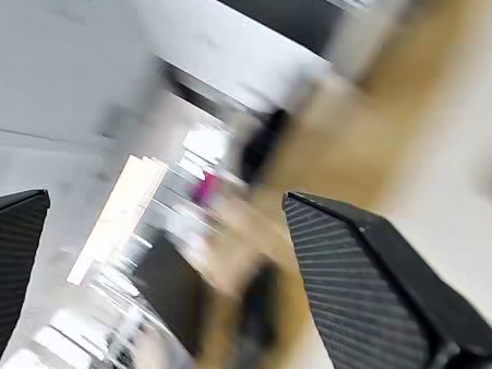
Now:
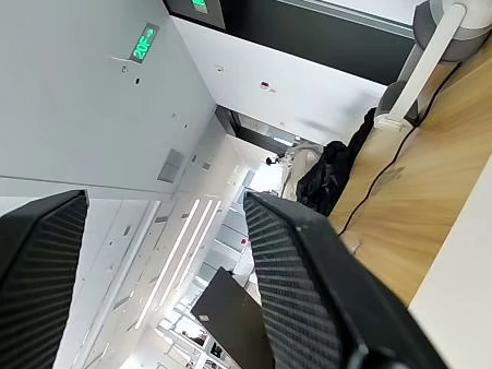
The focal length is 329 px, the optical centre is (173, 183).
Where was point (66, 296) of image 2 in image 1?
on the gripper
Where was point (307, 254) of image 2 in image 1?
on the gripper
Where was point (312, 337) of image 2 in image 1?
on the gripper
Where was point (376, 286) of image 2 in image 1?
on the gripper
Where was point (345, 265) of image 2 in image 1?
on the gripper
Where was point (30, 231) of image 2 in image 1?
on the gripper
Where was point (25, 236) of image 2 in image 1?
on the gripper
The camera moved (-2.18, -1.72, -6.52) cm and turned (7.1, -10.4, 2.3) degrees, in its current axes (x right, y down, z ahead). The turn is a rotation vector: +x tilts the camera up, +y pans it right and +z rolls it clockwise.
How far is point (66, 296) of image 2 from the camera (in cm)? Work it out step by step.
Same point in image 1: it moves with the camera, so can't triangulate
Depth ≈ 8.5 cm
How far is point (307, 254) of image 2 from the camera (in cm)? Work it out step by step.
Same point in image 1: it moves with the camera, so can't triangulate
Depth ≈ 6.7 cm
